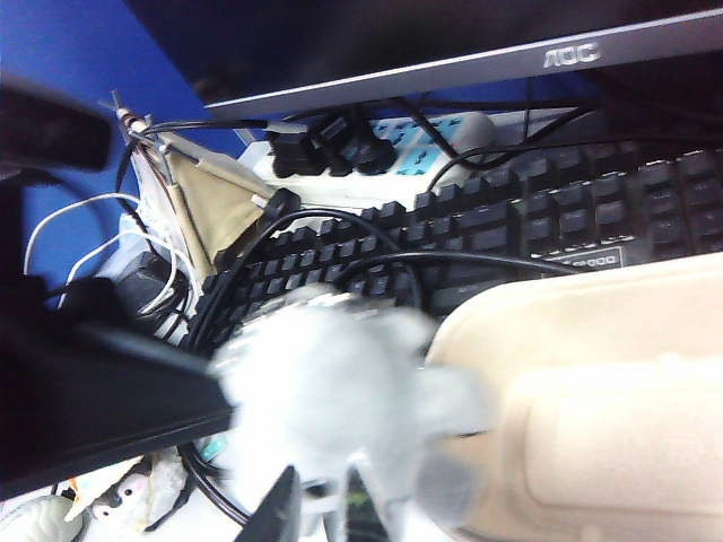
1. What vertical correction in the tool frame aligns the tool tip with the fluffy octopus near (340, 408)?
down: 3.1 centimeters
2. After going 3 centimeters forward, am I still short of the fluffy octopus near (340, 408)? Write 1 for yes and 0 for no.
1
